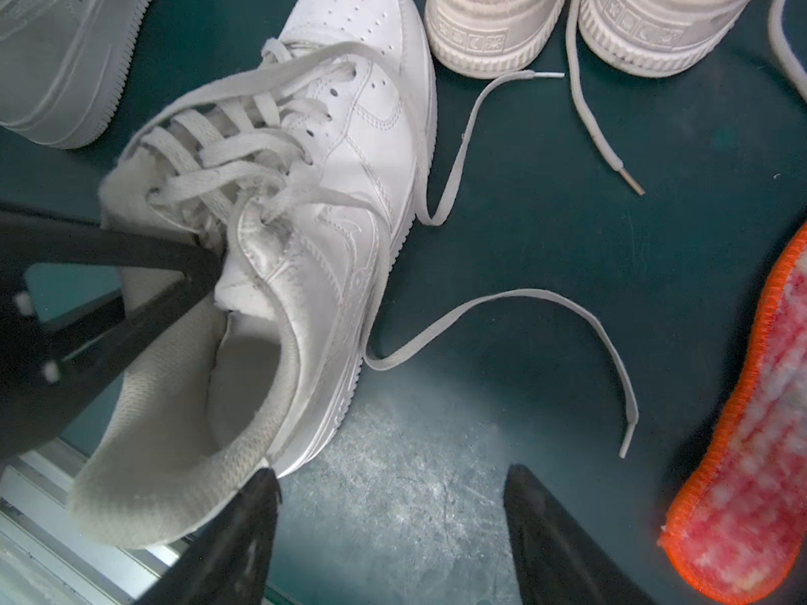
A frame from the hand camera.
Query: Align with the orange-edged insole at [719, 520]: left or right? Use a full sentence.
Result: To line up with the orange-edged insole at [719, 520], the gripper must shift right.
Query: What's the distance from the claw tips to the white shoe at [30, 61]? Give it in centimetres. Use a full sentence.
Result: From the end effector fingertips to the white shoe at [30, 61] it is 31.7 centimeters.
Query: 2 centimeters forward along the gripper axis — would that still leave it short of the orange-edged insole at [719, 520]? (yes/no)
Result: Yes.
